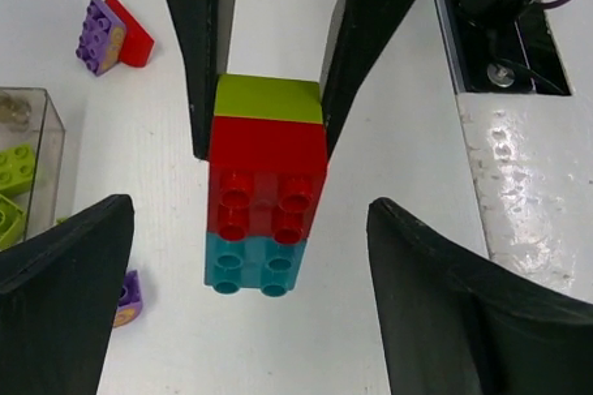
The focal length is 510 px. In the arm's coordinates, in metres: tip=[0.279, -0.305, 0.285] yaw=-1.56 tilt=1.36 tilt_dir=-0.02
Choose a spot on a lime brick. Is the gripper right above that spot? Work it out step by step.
Lime brick: pixel (245, 97)
Going straight down, the gripper lands at: (246, 208)
Gap right in the picture ≈ -0.003 m
Gap up in the picture ≈ 0.029 m
Picture right, in the arm's axes = (cos(yaw), sin(yaw)) = (cos(-1.56), sin(-1.56)) = (0.011, -1.000)
Picture up, in the arm's axes = (-sin(yaw), cos(yaw)) = (1.000, 0.011)
Move = gap right × picture right + gap up × picture up = -0.003 × (0.011, -1.000) + 0.029 × (1.000, 0.011) = (0.029, 0.003) m
New position = tip + move = (0.279, -0.305) + (0.029, 0.003) = (0.308, -0.302) m
Length of the move = √(0.029² + 0.003²) = 0.029 m
Lined up (within 0.02 m)? 0.029 ≥ 0.02, so no
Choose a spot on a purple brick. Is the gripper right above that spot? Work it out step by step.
Purple brick: pixel (101, 41)
Going straight down, the gripper lands at: (246, 208)
Gap right in the picture ≈ -0.107 m
Gap up in the picture ≈ 0.219 m
Picture right, in the arm's axes = (cos(yaw), sin(yaw)) = (cos(-1.56), sin(-1.56)) = (0.011, -1.000)
Picture up, in the arm's axes = (-sin(yaw), cos(yaw)) = (1.000, 0.011)
Move = gap right × picture right + gap up × picture up = -0.107 × (0.011, -1.000) + 0.219 × (1.000, 0.011) = (0.218, 0.109) m
New position = tip + move = (0.279, -0.305) + (0.218, 0.109) = (0.497, -0.196) m
Length of the move = √(0.218² + 0.109²) = 0.244 m
Lined up (within 0.02 m)? 0.244 ≥ 0.02, so no
